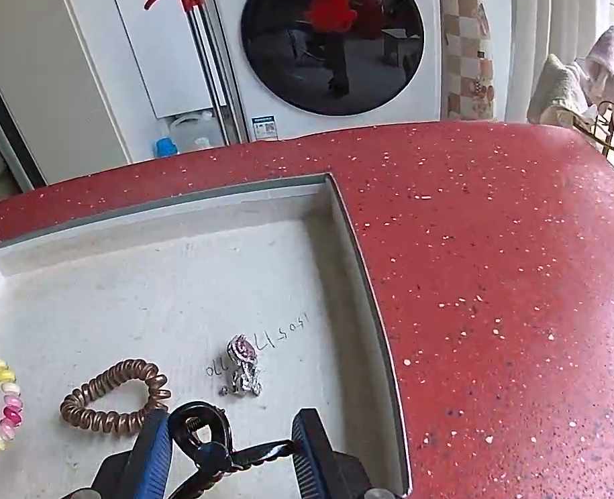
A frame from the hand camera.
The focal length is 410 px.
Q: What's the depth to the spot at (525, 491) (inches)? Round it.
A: 6 in
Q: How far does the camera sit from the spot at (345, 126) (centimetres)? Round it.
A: 121 cm
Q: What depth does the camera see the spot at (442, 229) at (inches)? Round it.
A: 11 in
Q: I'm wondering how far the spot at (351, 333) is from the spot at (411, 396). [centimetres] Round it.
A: 5 cm
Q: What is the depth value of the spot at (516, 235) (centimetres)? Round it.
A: 28 cm
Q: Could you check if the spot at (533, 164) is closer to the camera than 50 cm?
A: yes
